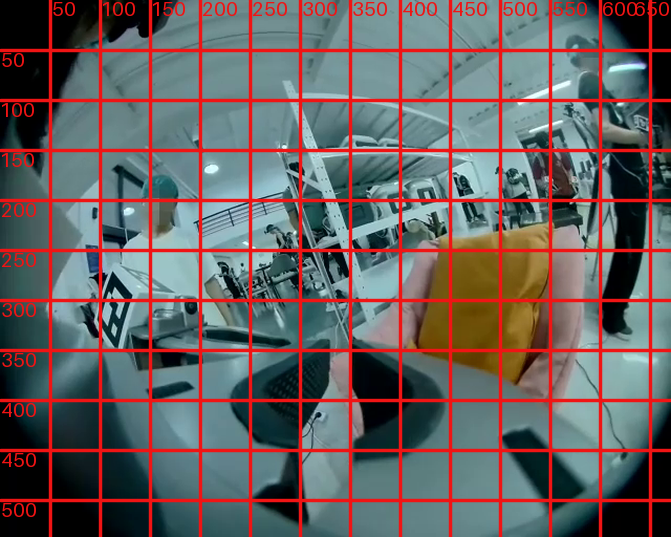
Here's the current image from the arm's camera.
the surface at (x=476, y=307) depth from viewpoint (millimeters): 335
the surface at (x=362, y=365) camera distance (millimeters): 93
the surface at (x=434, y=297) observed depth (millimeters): 498
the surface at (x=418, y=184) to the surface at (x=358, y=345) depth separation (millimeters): 1139
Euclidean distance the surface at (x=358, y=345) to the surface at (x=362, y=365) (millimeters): 13
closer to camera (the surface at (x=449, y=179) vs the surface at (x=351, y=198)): surface at (x=351, y=198)
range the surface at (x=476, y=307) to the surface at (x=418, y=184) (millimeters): 1292
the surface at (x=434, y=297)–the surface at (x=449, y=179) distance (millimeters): 2479
